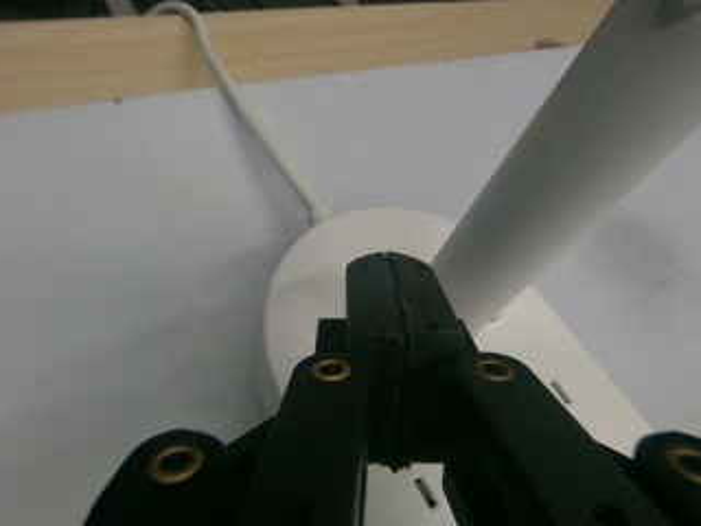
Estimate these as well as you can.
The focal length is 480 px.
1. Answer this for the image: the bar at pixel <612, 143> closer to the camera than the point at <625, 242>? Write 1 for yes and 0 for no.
1
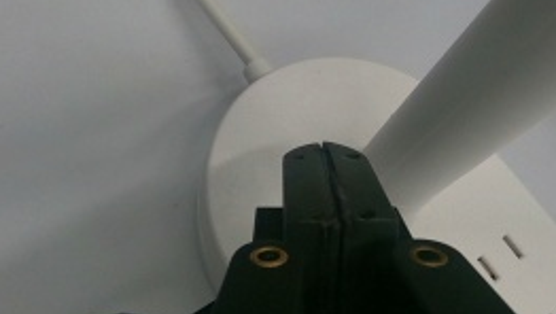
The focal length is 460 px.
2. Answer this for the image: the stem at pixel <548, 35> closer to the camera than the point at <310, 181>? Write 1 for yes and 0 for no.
1
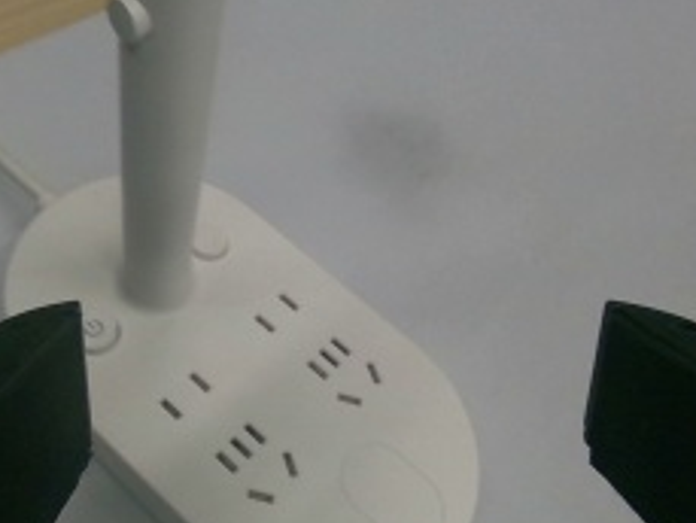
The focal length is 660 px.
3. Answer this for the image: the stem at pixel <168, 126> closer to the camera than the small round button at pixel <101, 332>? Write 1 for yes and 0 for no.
1
